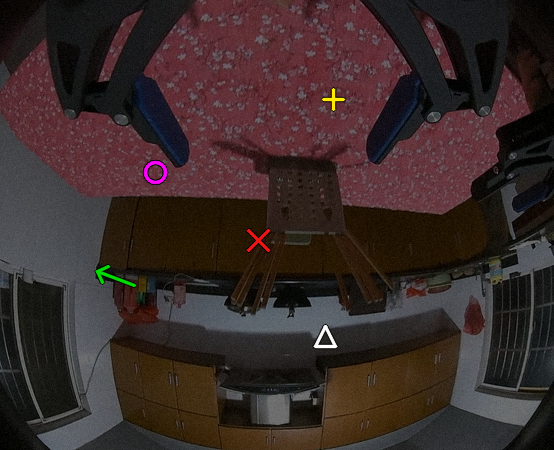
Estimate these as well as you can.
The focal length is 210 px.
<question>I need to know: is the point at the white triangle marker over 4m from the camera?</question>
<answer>no</answer>
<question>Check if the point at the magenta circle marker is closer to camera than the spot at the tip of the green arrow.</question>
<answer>yes</answer>
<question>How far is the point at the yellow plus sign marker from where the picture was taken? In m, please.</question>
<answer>Depth: 0.25m.</answer>
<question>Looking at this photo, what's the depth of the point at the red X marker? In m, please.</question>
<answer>Approximately 1.55m.</answer>
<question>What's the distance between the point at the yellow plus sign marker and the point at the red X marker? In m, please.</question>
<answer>Close to 1.35m.</answer>
